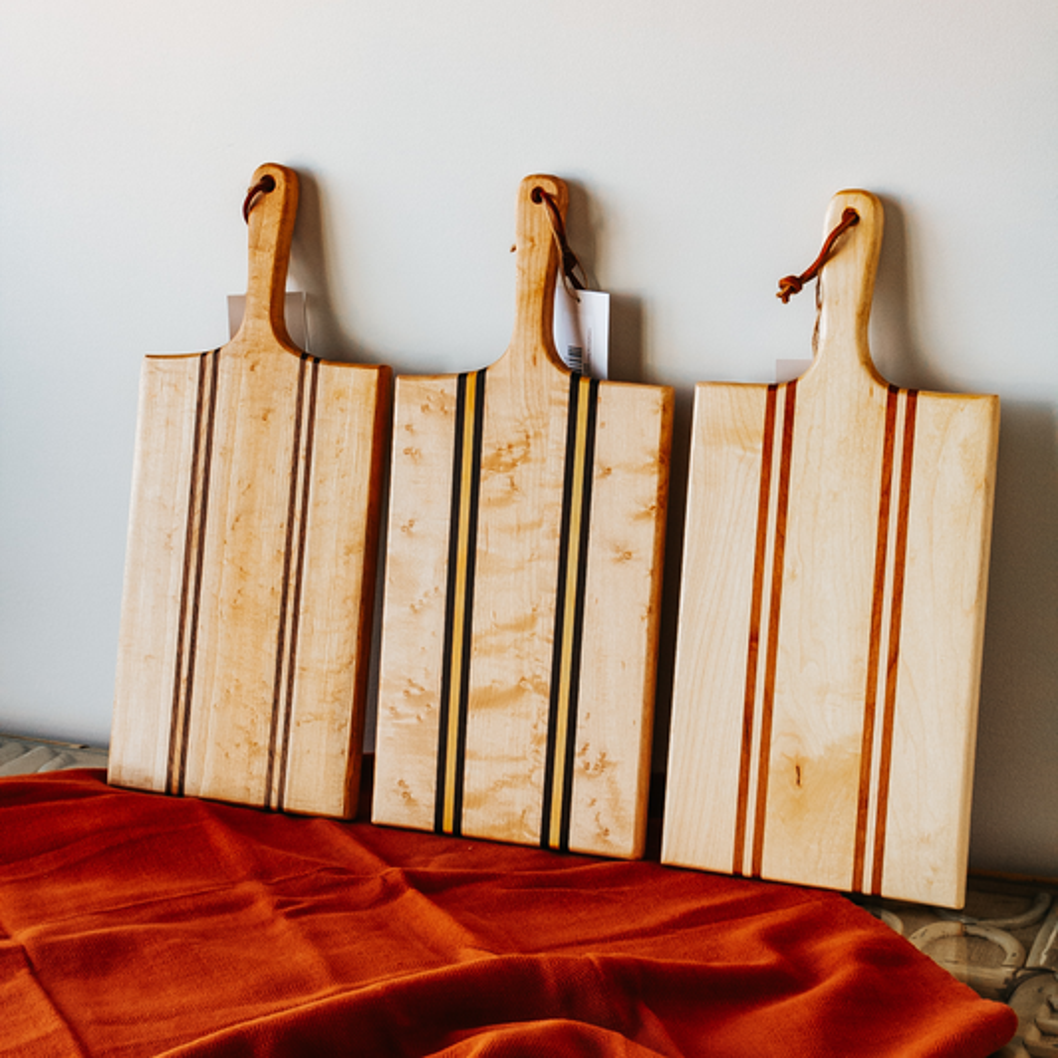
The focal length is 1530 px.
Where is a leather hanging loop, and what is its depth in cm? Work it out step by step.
Pixel: (560, 241)
Opposite edges: (540, 187), (574, 296)
Apparent size = sqrt((574 - 540)^2 + (296 - 187)^2) = 114 px
True size ≈ 7.3 cm
Depth = focal length * true size / apparent size = 1530 * 7.3 / 114 = 98.0 cm
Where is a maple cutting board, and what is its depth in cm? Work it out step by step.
Pixel: (830, 614)
Opposite edges: (818, 882), (854, 191)
Apparent size = sqrt((854 - 818)^2 + (882 - 191)^2) = 692 px
True size ≈ 41.6 cm
Depth = focal length * true size / apparent size = 1530 * 41.6 / 692 = 92.0 cm
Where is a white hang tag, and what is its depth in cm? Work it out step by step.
Pixel: (582, 330)
Opposite edges: (560, 282), (592, 378)
Apparent size = sqrt((592 - 560)^2 + (378 - 282)^2) = 101 px
True size ≈ 6.5 cm
Depth = focal length * true size / apparent size = 1530 * 6.5 / 101 = 98.5 cm
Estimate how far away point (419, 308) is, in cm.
103.4
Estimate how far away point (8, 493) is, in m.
1.138
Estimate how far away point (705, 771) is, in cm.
94.0
